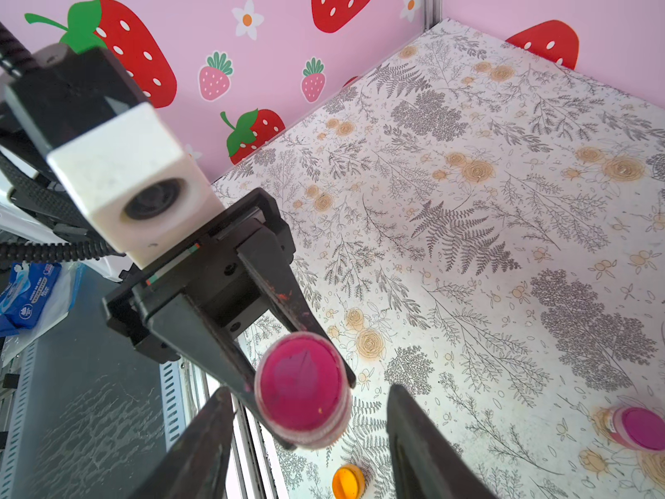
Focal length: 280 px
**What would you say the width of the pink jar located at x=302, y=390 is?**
3.1cm.

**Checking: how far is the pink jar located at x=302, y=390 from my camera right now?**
9.3cm.

